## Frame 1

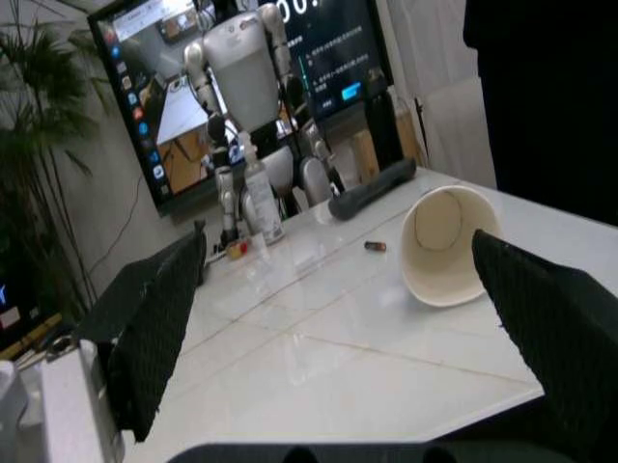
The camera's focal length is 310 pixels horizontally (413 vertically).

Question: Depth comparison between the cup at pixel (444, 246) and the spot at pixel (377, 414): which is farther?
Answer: The cup at pixel (444, 246).

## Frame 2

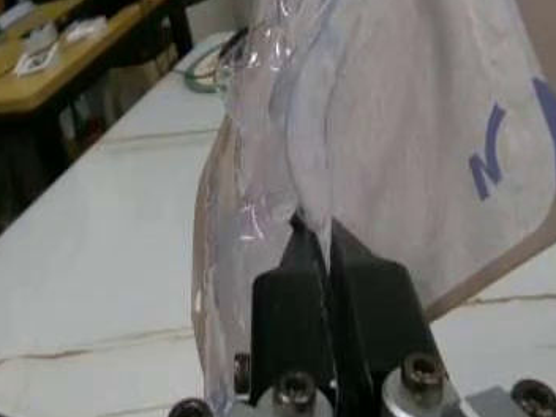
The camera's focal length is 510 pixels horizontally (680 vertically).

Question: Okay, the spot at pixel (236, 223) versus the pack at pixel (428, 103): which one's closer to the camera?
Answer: The pack at pixel (428, 103).

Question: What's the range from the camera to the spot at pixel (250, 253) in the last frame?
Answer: Roughly 15.6 cm.

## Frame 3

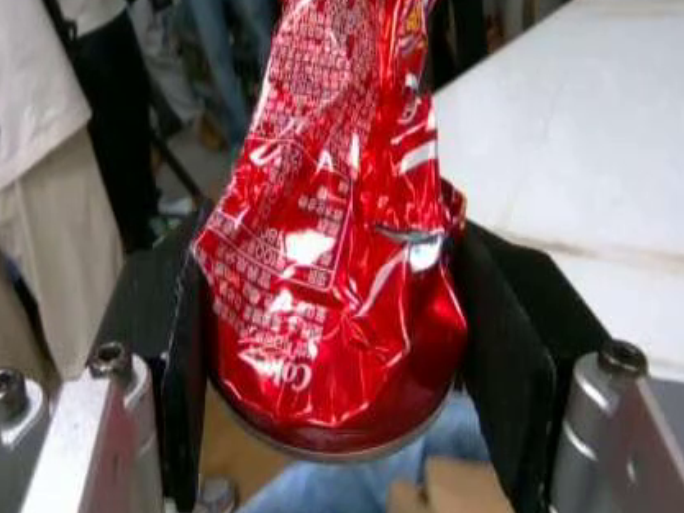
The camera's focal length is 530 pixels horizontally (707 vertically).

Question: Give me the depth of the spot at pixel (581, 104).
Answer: Roughly 56.4 cm.

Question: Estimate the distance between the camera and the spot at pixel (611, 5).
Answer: Roughly 70.1 cm.

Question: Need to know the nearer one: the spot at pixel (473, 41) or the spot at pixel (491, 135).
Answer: The spot at pixel (491, 135).

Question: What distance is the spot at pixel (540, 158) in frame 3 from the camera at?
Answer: Roughly 51.9 cm.

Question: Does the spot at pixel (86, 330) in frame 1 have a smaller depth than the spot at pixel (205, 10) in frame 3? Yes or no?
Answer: Yes.

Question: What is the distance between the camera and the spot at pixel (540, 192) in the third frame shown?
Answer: Roughly 48.3 cm.

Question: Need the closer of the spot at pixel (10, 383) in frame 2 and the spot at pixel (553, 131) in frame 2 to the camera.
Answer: The spot at pixel (553, 131) in frame 2.

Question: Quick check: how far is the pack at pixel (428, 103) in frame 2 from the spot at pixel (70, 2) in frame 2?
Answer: Roughly 210.9 cm.

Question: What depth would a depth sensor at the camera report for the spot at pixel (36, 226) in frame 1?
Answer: Roughly 234.7 cm.

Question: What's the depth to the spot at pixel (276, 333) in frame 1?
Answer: Roughly 40.3 cm.

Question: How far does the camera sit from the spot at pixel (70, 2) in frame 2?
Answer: Roughly 197.8 cm.

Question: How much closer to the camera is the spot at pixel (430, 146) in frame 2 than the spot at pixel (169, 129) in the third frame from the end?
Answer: 227.8 cm.

